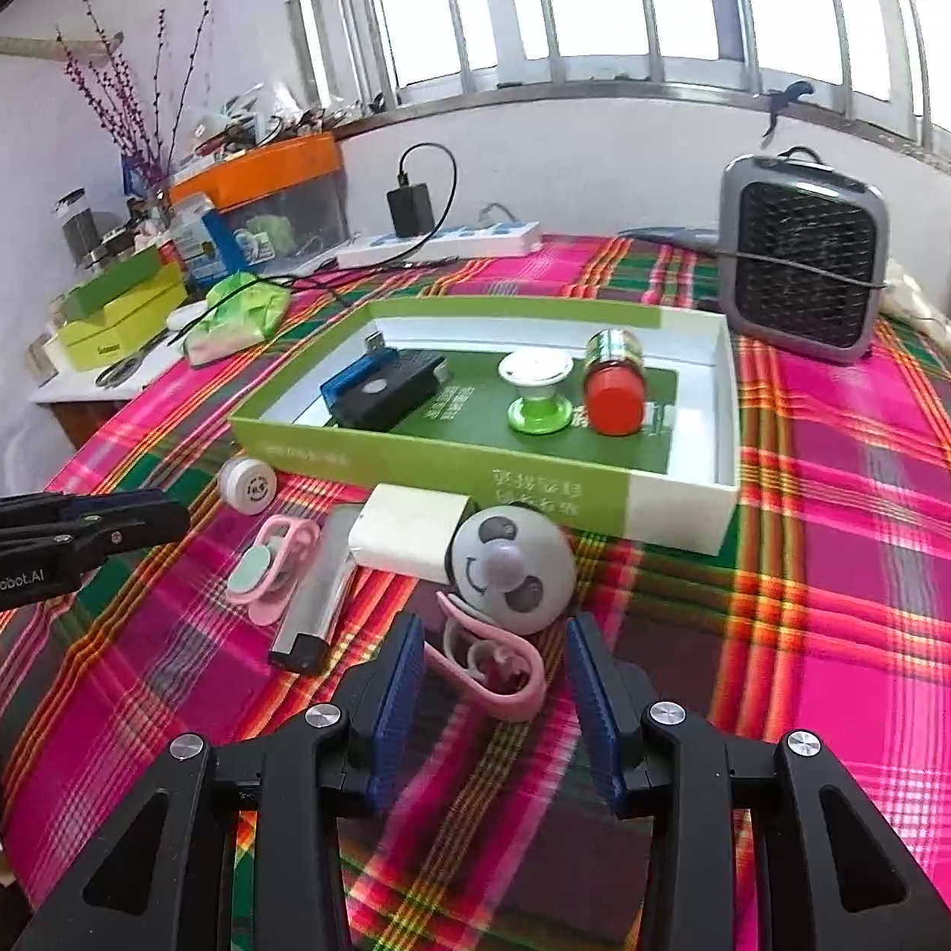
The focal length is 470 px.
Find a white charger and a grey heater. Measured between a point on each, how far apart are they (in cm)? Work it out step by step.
White charger: at (409, 525), depth ~ 16.6 cm
Grey heater: at (803, 266), depth ~ 20.6 cm
Offset in the image plane ~ 26.7 cm
Depth offset = 20.6 - 16.6 = 4.0 cm
Total distance = sqrt(offset in the image plane**2 + depth offset**2) = sqrt(26.7**2 + 4.0**2) = 27.0 cm
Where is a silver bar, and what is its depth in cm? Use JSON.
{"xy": [314, 599], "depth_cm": 16.1}
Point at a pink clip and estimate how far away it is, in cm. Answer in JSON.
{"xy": [276, 570], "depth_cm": 16.2}
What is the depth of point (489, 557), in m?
0.148
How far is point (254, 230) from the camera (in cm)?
57.0
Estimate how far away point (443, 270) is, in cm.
44.3
